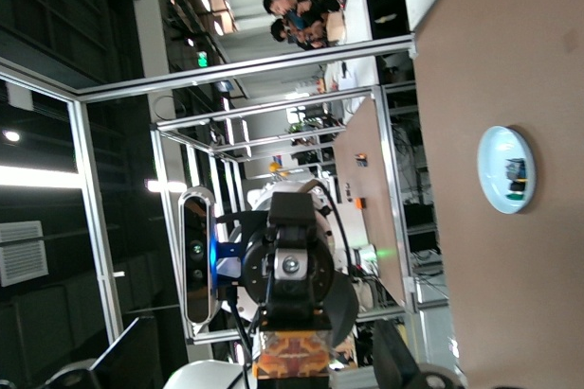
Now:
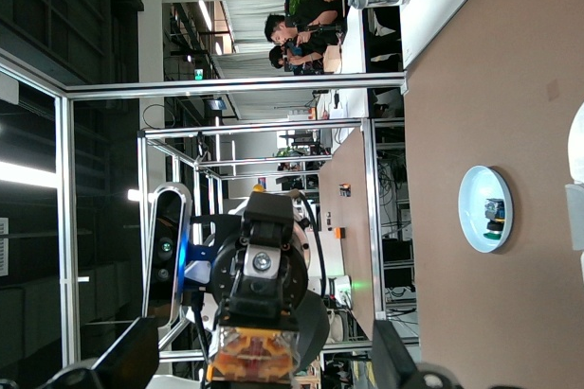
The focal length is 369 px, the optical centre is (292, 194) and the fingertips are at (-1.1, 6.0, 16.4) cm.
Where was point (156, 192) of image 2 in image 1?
[182, 197]
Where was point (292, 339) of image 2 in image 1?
[326, 336]
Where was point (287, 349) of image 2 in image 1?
[323, 346]
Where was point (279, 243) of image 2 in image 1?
[304, 244]
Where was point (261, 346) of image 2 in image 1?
[299, 345]
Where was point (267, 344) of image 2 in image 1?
[304, 343]
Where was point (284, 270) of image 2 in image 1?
[312, 269]
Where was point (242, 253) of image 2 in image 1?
[271, 256]
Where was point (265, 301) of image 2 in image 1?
[299, 304]
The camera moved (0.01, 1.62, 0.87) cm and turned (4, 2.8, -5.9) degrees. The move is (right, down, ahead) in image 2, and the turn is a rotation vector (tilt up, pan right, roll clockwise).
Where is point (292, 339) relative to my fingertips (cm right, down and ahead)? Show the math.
Match in image 1: (326, 336)
Lens distortion: small
With the camera's turn undone = (326, 336) rotated by (-4, -2.8, 5.9) degrees = (292, 368)
Shift in y = 368 − 339 = 29 px
Pixels from centre = 368 − 194 = 174 px
Depth = (focal length × move down − pixels from centre × move ahead) / shift = (369 × 1.62 − 174 × 0.87) / 29 = (597.78 − 151.38) / 29 = 446.4 / 29 = 15.4 cm
Right of the camera = (x − centre x) × depth / focal length = (292 − 292) × 15.4 / 369 = 0.0 cm
Down from the camera = (y − centre y) × depth / focal length = (339 − 194) × 15.4 / 369 = 6.1 cm
From the fingertips = (right, down, depth) − fingertips = (0.0, 6.1, 15.4) − (-1.1, 6.0, 16.4) = (1.1, 0.1, -1.0) cm
Would closing now pinch that exact spot? yes
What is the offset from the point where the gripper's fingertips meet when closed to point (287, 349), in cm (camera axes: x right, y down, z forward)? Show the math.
Match in image 1: (323, 346)
Lens distortion: small
With the camera's turn undone = (323, 346) rotated by (-4, -2.8, 5.9) degrees = (288, 378)
Shift in y = 378 − 349 = 29 px
Pixels from centre = 378 − 194 = 184 px
Depth = (focal length × move down − pixels from centre × move ahead) / shift = (369 × 1.62 − 184 × 0.87) / 29 = (597.78 − 160.08) / 29 = 437.7 / 29 = 15.1 cm
Right of the camera = (x − centre x) × depth / focal length = (287 − 292) × 15.1 / 369 = -0.2 cm
Down from the camera = (y − centre y) × depth / focal length = (349 − 194) × 15.1 / 369 = 6.3 cm
From the fingertips = (right, down, depth) − fingertips = (-0.2, 6.3, 15.1) − (-1.1, 6.0, 16.4) = (0.9, 0.3, -1.3) cm
Would closing now pinch that exact spot? yes
